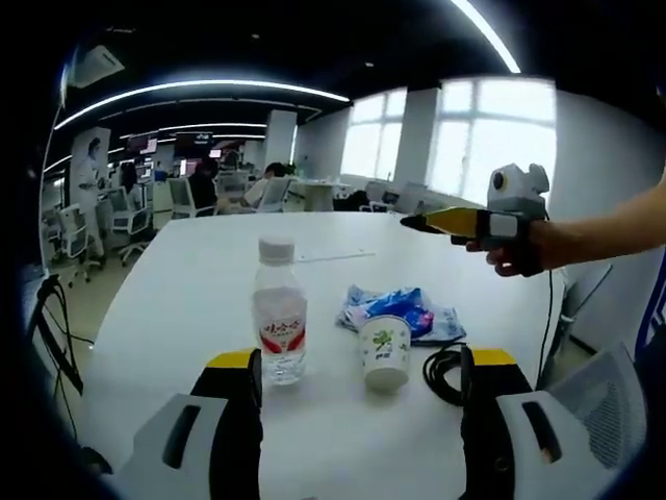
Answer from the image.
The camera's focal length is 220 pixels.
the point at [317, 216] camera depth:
109.5 cm.
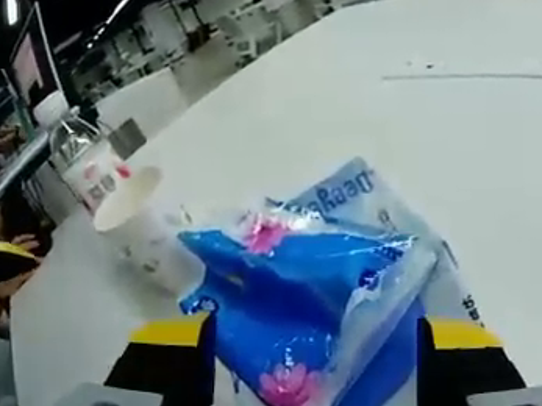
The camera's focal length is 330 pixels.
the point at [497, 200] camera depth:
17.3 cm.
